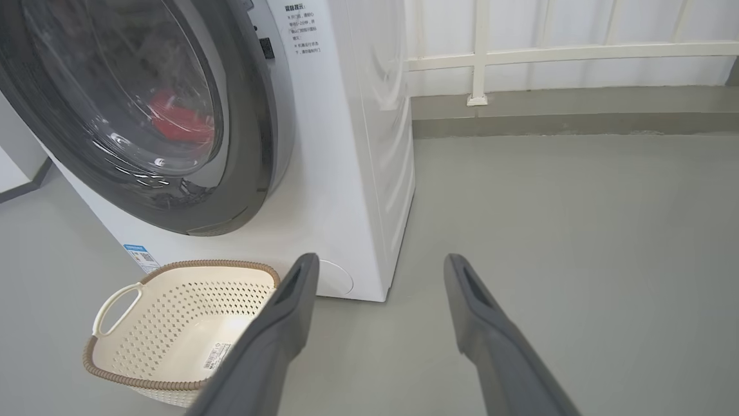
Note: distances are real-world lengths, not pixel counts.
How far is the spot at <495, 215> from the spot at <604, 272>?
Answer: The distance is about 24.4 cm.
How far is the spot at <456, 138> from the white railing seen at <577, 51>?
Answer: The distance is about 44.4 cm.
How far is the door seen at <261, 140> from the spot at <452, 55>?
Answer: The distance is about 89.4 cm.
How far is the spot at <474, 186> from the spot at <632, 99>?
Answer: The distance is about 62.1 cm.
Is the white railing seen at <577, 51> less than 50 cm from the camera?
Answer: nope
